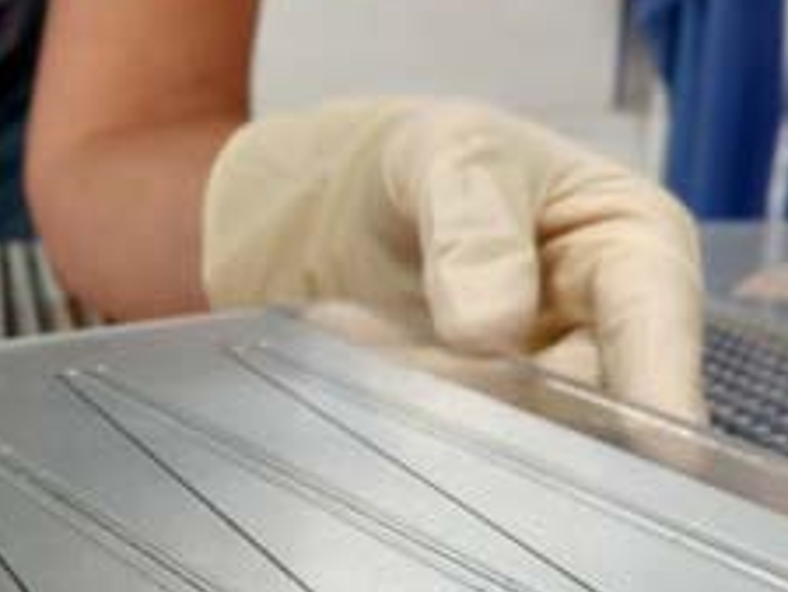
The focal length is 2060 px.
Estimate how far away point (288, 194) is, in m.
0.657
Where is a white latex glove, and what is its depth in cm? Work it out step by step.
Pixel: (464, 239)
Endpoints: (211, 169), (698, 306)
Span in pixels = sqrt((698 - 211)**2 + (306 - 169)**2) = 506 px
True span ~ 13.9 cm
Distance from the camera = focal length * true span / span in pixels = 2060 * 13.9 / 506 = 56.6 cm
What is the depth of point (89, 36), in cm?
79.9
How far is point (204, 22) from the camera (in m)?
0.782
